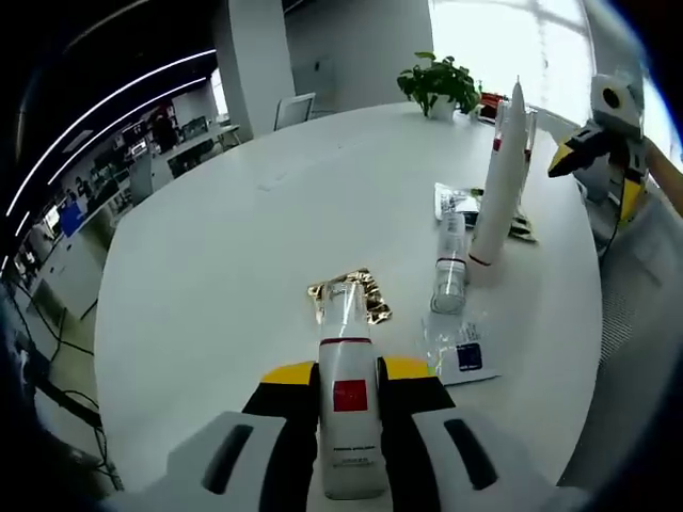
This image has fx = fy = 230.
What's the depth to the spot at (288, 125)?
The camera depth at the spot at (288, 125) is 106 cm.
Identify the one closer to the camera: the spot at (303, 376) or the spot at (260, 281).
Checking the spot at (303, 376) against the spot at (260, 281), the one with less depth is the spot at (303, 376).
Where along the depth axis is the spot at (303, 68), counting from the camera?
The estimated depth of the spot at (303, 68) from the camera is 242 cm.
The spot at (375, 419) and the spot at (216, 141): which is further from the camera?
Of the two, the spot at (375, 419) and the spot at (216, 141), the farther is the spot at (216, 141).
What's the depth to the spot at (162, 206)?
The spot at (162, 206) appears at a camera distance of 47 cm.
